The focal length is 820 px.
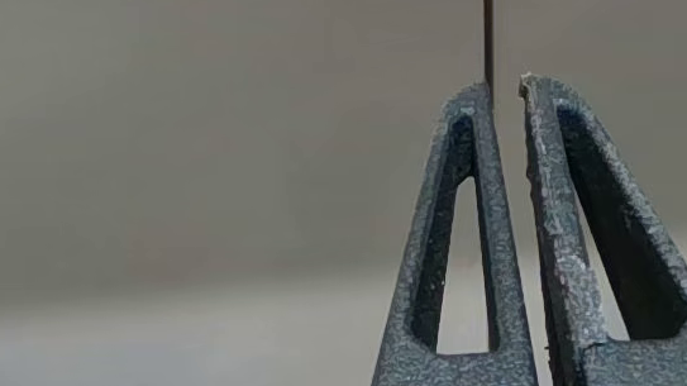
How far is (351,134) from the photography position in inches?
11.22

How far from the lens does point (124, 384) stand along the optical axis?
379 millimetres

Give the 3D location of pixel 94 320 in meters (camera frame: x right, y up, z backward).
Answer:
(-0.097, -0.050, -0.346)

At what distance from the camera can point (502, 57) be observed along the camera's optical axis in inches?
10.42

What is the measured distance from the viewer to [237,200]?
0.999 feet

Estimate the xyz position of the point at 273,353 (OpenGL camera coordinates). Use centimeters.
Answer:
(-2.9, -6.9, -37.1)

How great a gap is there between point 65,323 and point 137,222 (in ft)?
0.215

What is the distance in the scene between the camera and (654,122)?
0.287 metres

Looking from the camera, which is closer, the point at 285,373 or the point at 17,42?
the point at 17,42

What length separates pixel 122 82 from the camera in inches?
10.42

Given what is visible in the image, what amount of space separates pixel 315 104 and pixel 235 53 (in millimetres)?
32

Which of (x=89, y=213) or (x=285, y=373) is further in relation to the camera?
(x=285, y=373)

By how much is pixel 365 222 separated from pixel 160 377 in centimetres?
12.7

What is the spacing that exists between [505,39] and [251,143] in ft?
0.305

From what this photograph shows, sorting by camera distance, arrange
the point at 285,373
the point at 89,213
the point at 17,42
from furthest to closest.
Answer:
the point at 285,373
the point at 89,213
the point at 17,42

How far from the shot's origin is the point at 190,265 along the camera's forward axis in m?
0.327

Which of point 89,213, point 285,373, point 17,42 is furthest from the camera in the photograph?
point 285,373

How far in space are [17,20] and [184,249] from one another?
10.8cm

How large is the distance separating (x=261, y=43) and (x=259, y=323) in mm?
141

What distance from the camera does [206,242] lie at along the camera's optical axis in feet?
1.046

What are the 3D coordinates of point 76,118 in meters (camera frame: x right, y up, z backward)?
(-0.084, 0.024, -0.274)

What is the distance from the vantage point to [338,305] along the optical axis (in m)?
0.351
